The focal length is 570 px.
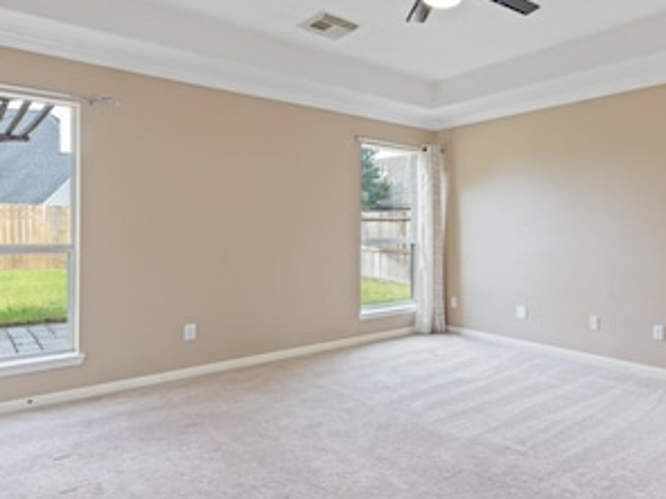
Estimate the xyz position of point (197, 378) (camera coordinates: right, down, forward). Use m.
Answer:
(-0.98, 1.01, 4.81)

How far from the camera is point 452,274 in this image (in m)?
6.25

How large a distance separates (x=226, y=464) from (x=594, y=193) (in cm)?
359

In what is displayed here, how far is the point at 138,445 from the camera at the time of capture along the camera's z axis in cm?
345

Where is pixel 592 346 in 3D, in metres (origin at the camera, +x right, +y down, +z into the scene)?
(2.33, 0.87, 4.68)

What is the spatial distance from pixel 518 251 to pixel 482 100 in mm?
1547

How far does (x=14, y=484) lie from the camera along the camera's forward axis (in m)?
3.06

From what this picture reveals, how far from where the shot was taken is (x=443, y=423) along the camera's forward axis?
3.47 metres

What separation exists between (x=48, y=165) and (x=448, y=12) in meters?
3.01

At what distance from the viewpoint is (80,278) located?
4457 mm

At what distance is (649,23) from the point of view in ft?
12.3

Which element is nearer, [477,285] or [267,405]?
[267,405]

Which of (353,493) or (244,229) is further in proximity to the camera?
(244,229)

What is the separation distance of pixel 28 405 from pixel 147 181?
1.70 meters

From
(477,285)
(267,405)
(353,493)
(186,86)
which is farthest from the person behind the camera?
(477,285)

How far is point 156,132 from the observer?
15.5 ft

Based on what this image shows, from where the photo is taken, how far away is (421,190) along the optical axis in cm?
624

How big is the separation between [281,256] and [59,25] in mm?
2355

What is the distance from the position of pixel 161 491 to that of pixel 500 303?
149 inches

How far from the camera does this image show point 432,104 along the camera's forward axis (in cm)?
579

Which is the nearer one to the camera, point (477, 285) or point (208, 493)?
point (208, 493)

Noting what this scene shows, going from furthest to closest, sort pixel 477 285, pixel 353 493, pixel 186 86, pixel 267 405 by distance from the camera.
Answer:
pixel 477 285 > pixel 186 86 > pixel 267 405 > pixel 353 493

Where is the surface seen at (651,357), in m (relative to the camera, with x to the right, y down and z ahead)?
(2.61, 0.89, 4.20)
